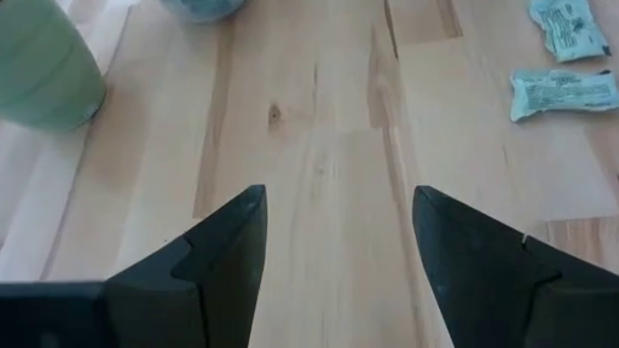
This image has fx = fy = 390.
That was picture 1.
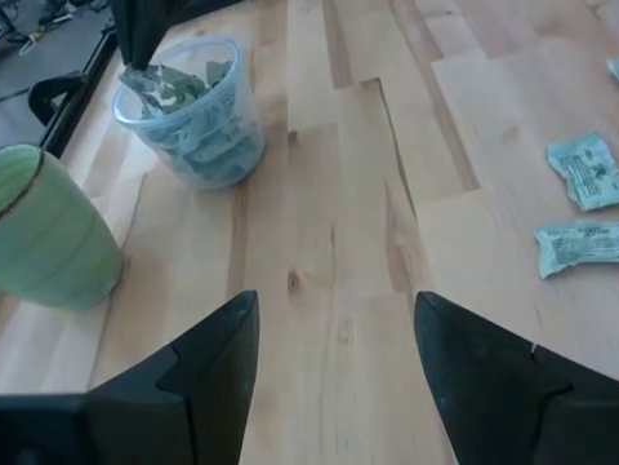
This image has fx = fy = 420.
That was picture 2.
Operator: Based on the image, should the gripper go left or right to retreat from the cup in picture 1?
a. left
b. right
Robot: b
